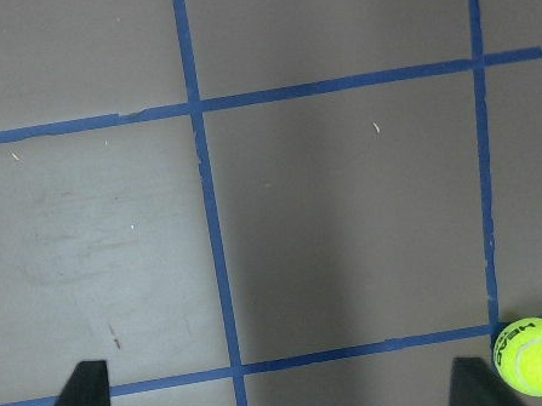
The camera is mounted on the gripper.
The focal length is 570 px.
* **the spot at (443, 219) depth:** 515 mm.
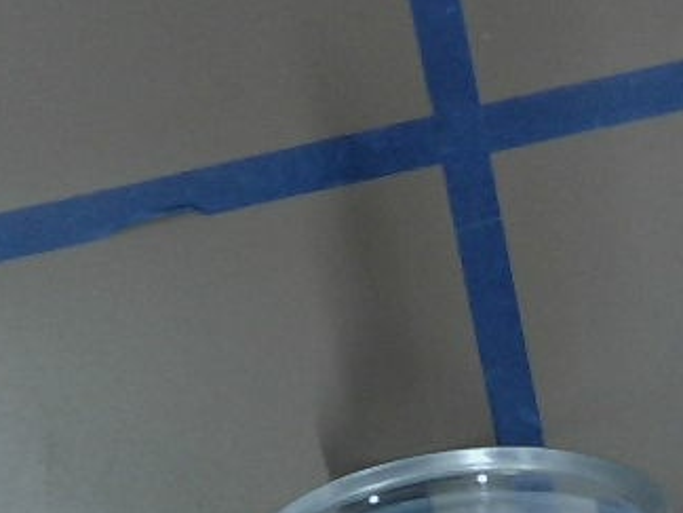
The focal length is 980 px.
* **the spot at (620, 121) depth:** 204 mm.
